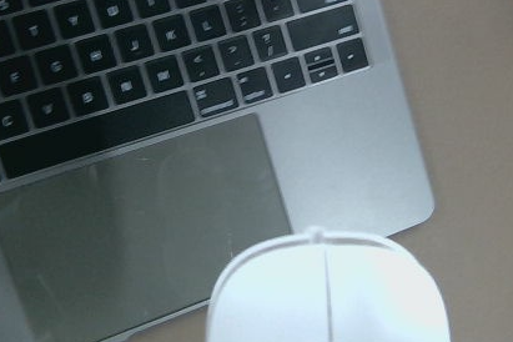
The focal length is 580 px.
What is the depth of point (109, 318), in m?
0.296
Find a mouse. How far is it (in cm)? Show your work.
Pixel: (330, 333)
Endpoints: (207, 328), (448, 328)
Span in the image = 448 - 207 = 241 px
Physical span ≈ 5.4 cm
Distance from the camera = focal length · physical span / span in the image = 580 · 5.4 / 241 = 13.0 cm
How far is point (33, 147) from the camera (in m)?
0.283
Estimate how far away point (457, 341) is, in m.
0.351
